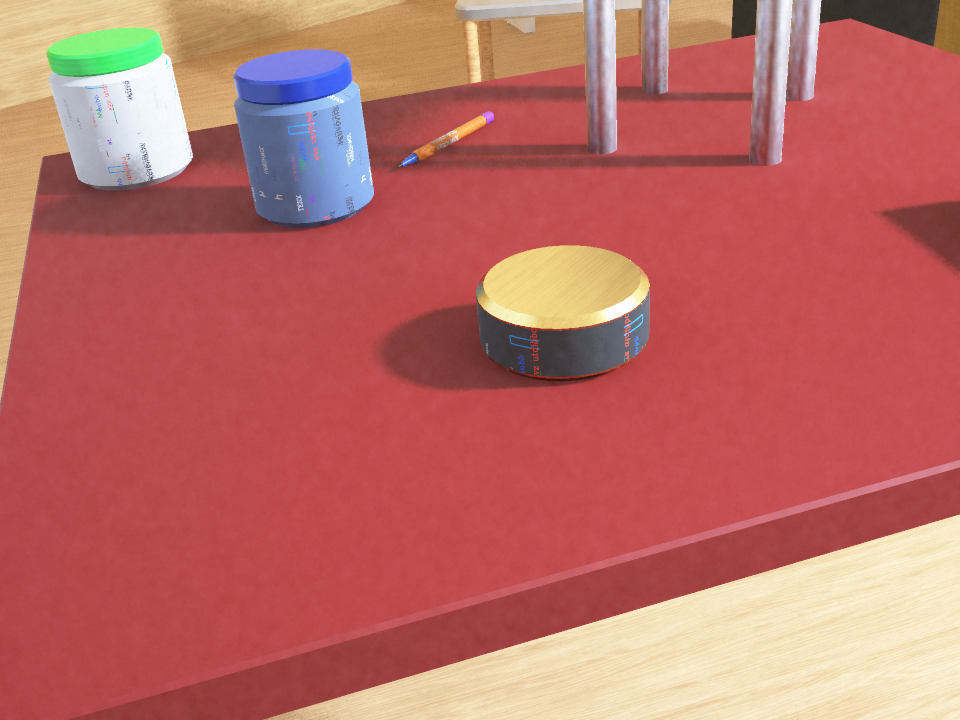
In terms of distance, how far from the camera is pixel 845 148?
72.4 centimetres

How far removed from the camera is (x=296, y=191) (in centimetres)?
66.3

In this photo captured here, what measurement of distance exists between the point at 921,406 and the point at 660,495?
0.13 meters

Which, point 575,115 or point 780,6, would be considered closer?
point 780,6

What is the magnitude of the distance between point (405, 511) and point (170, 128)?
458 millimetres

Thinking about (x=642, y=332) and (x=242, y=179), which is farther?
(x=242, y=179)

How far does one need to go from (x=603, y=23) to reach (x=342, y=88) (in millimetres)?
187

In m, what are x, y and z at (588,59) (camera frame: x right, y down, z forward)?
(0.075, -0.208, 0.722)

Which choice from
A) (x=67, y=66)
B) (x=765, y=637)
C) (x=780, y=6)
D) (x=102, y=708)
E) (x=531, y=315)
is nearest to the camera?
(x=102, y=708)

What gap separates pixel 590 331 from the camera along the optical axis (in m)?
0.48

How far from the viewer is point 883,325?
1.697 ft

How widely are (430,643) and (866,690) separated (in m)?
0.92

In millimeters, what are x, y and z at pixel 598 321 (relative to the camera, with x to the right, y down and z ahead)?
(54, -18, 480)

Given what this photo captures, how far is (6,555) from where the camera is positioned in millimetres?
420

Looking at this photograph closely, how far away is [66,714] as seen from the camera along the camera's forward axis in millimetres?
348

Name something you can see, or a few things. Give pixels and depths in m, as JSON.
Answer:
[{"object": "pen", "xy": [448, 139], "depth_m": 0.789}, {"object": "jar", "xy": [303, 137], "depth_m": 0.645}]

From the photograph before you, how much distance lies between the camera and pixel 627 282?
503 millimetres

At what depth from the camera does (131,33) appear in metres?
0.76
